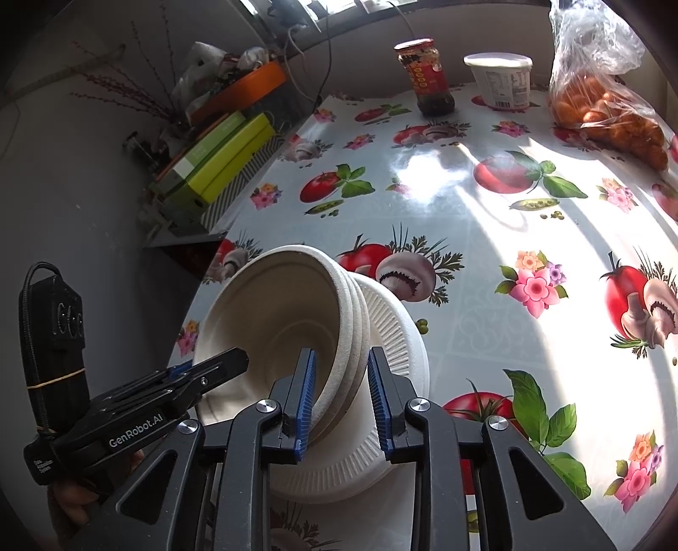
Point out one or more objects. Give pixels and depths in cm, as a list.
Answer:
- plates (395,340): 15.8 cm
- nested bowls (270,304): 18.7 cm

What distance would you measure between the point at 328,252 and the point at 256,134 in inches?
17.91

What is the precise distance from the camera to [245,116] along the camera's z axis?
1.734 feet

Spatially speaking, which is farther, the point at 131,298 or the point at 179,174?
the point at 131,298

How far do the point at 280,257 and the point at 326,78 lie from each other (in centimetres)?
63.6

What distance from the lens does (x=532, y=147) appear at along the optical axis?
217 mm

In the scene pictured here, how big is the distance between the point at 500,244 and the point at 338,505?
235 millimetres

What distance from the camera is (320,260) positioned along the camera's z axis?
14.4 centimetres

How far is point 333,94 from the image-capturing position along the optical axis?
50.4 cm

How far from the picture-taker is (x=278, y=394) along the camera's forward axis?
86mm

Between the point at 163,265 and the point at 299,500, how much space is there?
111.9 cm

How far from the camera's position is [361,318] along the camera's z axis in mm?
120

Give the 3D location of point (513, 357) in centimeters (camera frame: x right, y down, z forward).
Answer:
(11.4, 4.5, 13.8)

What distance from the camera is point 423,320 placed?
0.184 meters

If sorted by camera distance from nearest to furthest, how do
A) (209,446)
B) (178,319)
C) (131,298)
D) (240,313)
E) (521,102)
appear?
(209,446), (240,313), (521,102), (131,298), (178,319)

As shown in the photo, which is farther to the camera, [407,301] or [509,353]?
[407,301]

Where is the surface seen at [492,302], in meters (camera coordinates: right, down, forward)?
(0.110, 0.011, 0.164)

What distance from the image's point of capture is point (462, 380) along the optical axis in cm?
14.8
